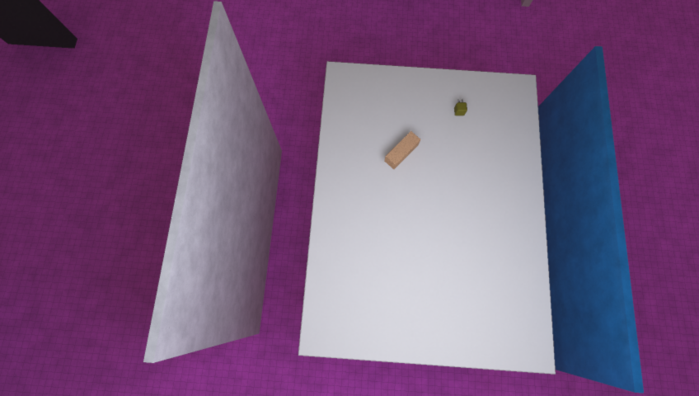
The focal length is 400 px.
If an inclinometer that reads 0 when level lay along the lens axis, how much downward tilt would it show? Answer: Around 74 degrees
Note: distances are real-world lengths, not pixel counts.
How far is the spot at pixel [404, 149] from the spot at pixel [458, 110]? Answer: Around 21 cm
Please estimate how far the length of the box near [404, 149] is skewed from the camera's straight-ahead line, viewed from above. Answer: Around 42 degrees
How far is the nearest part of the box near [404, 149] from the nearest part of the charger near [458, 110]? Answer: Around 15 cm
